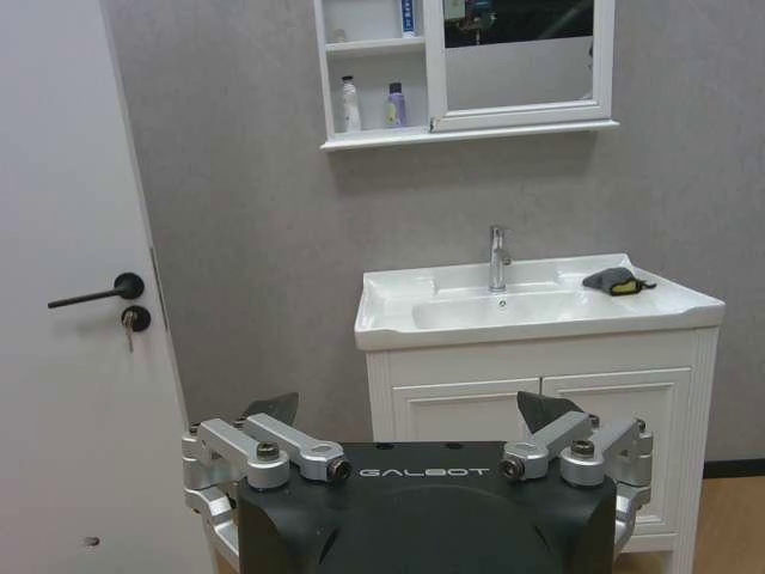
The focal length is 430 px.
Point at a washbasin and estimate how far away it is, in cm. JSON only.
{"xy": [436, 305], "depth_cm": 123.0}
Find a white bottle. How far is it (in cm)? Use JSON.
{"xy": [349, 90], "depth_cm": 113.9}
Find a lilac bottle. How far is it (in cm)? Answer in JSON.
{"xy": [397, 104], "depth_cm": 115.1}
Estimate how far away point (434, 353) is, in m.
0.951
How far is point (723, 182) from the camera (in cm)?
123.6
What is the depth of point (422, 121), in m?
1.198
